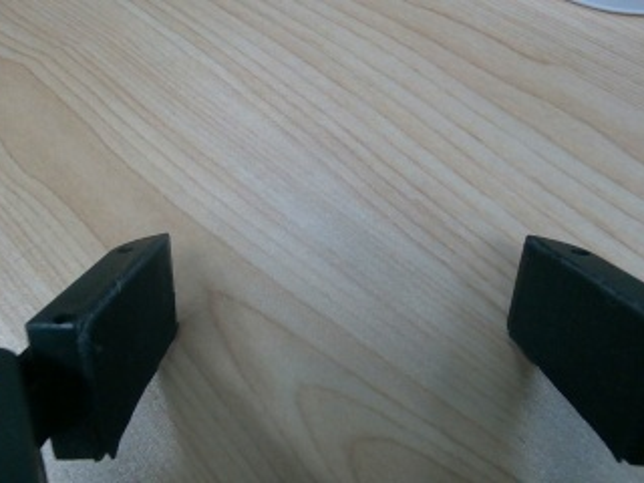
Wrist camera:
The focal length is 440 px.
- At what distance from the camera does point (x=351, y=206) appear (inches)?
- 4.6 inches
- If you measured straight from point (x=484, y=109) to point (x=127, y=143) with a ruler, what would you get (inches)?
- 4.2 inches
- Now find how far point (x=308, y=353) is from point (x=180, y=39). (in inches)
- 4.5 inches
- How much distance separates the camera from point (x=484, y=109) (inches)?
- 5.3 inches
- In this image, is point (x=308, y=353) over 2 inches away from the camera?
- Yes
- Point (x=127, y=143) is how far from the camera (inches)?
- 4.9 inches
